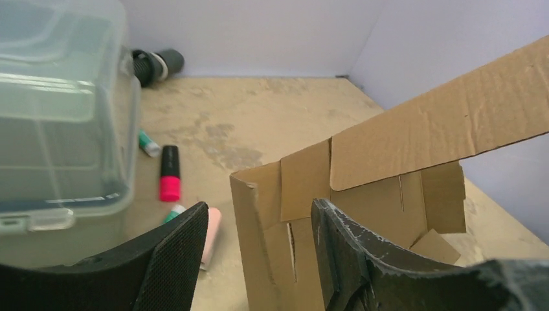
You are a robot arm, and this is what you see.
Estimate the camera's range to the point at 468,126. Report lengths in inches. Roughly is fine.
5
How far from the camera would you say the point at 202,48 is (inches)? Roughly is fine.
25
Do you think the point at 448,259 or the point at 91,61 is closer to the camera?
point at 91,61
How far away from the viewer does the point at 523,54 sit (inches)? Roughly is fine.
5
